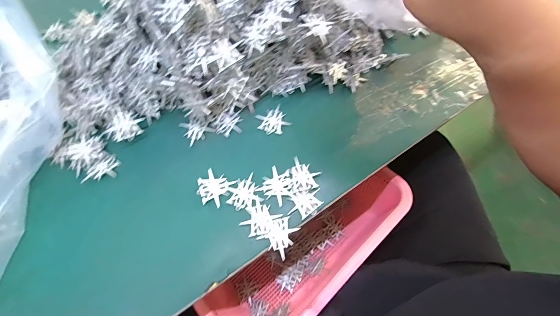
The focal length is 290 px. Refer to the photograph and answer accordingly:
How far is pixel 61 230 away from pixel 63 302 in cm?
7.2

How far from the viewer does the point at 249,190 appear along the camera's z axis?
307mm

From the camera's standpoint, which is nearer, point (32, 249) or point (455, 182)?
point (32, 249)

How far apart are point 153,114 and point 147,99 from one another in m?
0.019

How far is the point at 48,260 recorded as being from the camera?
0.286 m

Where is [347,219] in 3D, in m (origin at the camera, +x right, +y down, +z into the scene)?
(0.102, 0.093, 0.442)

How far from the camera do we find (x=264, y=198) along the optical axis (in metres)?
0.304

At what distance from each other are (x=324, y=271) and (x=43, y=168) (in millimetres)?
367

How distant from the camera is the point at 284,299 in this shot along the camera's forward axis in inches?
15.66

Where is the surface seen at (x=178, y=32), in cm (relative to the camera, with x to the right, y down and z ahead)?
(-10.2, -12.5, 28.0)

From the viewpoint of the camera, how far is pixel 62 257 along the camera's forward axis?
291 mm

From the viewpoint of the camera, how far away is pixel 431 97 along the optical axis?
0.361 metres

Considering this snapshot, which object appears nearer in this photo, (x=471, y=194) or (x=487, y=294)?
(x=487, y=294)

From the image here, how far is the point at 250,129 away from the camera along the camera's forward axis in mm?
336

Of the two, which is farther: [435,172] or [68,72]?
[435,172]

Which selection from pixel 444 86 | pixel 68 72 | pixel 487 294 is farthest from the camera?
pixel 444 86

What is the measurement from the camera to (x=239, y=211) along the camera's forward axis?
299 mm

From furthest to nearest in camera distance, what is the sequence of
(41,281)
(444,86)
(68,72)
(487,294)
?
(444,86)
(68,72)
(41,281)
(487,294)

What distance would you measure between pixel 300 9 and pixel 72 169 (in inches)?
12.30

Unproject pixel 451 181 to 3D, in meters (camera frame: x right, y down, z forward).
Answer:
(0.268, 0.036, 0.462)

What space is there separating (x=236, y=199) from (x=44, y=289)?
8.34 inches

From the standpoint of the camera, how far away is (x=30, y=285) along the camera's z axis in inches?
10.88

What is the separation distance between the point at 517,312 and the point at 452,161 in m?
0.347
